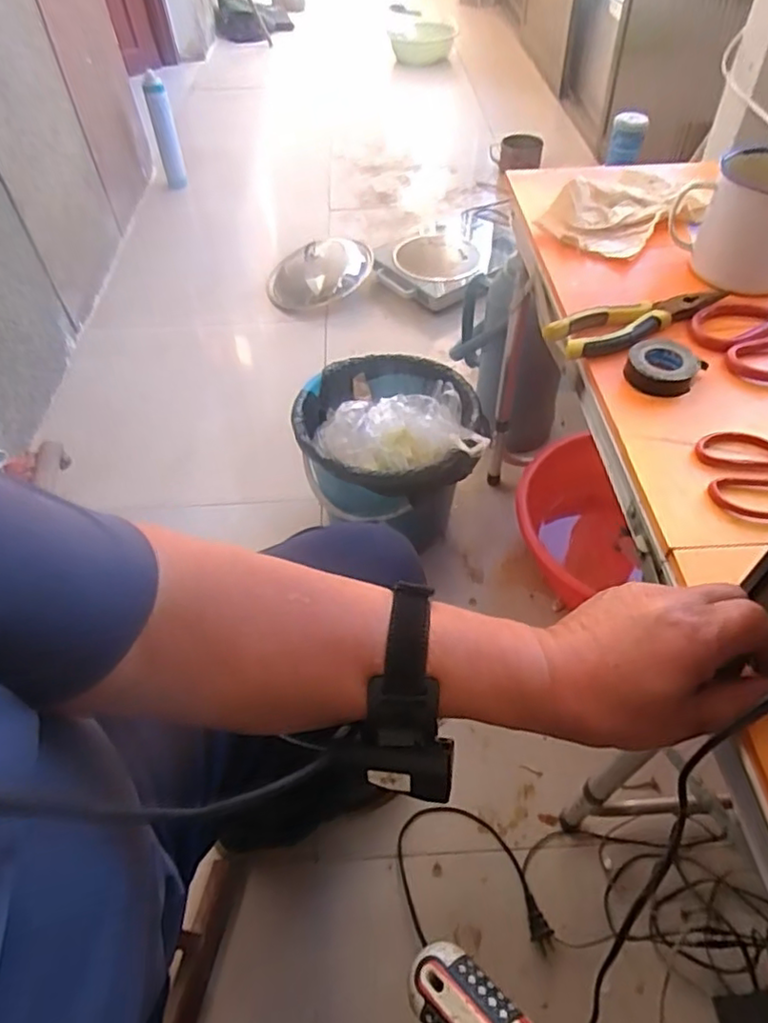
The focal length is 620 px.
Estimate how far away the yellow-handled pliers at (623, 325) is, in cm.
55.9
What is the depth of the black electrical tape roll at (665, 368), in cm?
51.0
